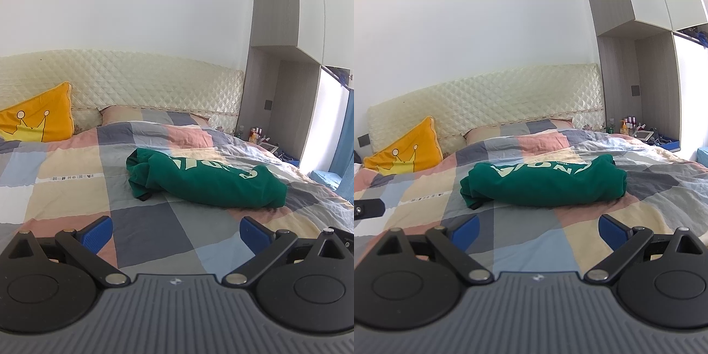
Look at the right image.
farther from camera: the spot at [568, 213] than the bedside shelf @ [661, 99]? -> nope
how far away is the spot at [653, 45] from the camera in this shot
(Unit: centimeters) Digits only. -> 105.3
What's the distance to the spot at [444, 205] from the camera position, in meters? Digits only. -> 0.633
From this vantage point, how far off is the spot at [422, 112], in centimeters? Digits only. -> 117.6
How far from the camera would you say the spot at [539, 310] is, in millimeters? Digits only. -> 44
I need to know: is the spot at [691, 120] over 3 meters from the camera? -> nope
